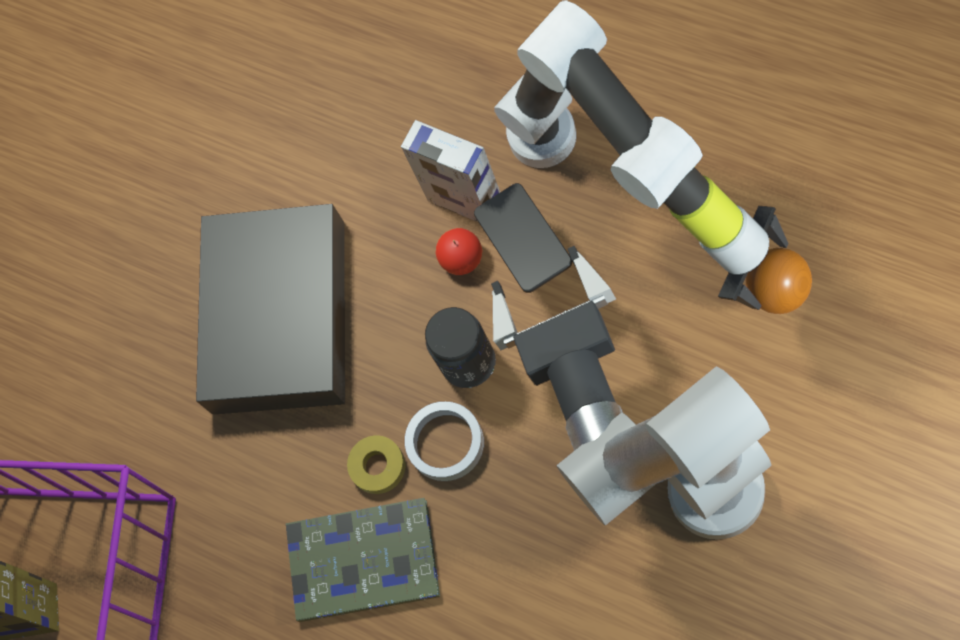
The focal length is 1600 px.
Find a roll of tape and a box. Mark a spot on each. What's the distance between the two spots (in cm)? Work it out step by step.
Roll of tape: pixel (428, 416), depth ≈ 203.9 cm
Box: pixel (449, 169), depth ≈ 198.2 cm
Difference across the image ≈ 31.0 cm
Depth difference = 203.9 - 198.2 = 5.7 cm
Total distance = √(difference across the image² + depth difference²) = √(31.0² + 5.7²) = 31.5 cm
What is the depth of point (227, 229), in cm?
211.5
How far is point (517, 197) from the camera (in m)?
2.022
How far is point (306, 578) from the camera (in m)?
1.998
